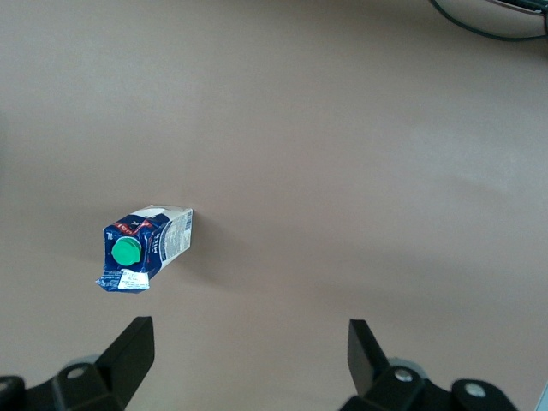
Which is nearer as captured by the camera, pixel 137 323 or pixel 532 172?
pixel 137 323

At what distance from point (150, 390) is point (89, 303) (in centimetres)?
20.5

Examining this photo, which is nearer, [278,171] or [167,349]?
[278,171]

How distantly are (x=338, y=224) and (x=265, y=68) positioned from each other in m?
0.290

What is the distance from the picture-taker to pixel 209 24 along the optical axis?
1.734ft

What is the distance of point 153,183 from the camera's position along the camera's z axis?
1.866 feet

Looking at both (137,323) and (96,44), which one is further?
(96,44)

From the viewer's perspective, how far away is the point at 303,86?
54.4 cm

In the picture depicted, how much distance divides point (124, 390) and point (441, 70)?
1.993 ft

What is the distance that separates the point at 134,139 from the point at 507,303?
0.730m

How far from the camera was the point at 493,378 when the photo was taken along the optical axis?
2.063 ft

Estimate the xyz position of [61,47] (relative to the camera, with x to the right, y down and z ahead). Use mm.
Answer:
(-349, -259, 533)

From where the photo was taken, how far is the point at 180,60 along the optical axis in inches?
21.13

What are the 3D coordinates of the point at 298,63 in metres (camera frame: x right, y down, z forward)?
(0.036, -0.233, 0.539)

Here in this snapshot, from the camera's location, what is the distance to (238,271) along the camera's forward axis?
1.949ft

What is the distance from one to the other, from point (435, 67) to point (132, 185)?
54.6cm

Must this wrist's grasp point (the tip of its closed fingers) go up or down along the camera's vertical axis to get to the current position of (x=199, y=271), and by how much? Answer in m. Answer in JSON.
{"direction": "down", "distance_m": 0.055}

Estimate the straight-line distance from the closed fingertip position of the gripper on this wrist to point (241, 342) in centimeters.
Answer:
49.4

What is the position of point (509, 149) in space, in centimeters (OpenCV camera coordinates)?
(40.0, -9.8, 56.2)

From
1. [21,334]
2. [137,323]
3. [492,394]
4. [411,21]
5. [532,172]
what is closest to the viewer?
[492,394]

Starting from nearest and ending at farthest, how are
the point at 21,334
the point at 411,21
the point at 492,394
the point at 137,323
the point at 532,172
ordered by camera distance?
the point at 492,394 → the point at 137,323 → the point at 411,21 → the point at 532,172 → the point at 21,334

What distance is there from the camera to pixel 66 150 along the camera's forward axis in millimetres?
559

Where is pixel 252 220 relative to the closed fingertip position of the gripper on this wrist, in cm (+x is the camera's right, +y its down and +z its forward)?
(-3.1, -3.6, 41.6)

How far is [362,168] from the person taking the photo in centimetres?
56.6

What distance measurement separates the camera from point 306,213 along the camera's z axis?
57.8 cm

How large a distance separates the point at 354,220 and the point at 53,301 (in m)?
0.567

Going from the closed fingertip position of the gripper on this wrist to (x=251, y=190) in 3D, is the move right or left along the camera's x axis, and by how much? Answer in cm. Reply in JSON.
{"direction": "left", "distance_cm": 3.2}
